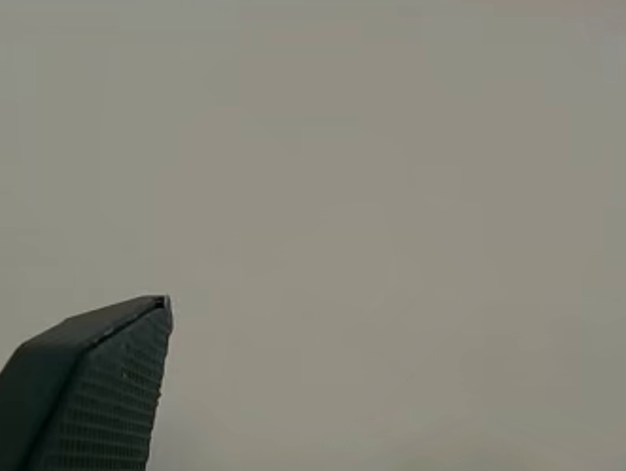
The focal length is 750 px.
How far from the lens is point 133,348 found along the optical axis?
90mm

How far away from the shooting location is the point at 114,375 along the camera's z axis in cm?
8.2

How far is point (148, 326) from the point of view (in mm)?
97

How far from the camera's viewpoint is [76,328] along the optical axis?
0.085 m

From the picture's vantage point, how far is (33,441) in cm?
6.3

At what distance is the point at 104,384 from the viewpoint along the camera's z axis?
7.9 centimetres
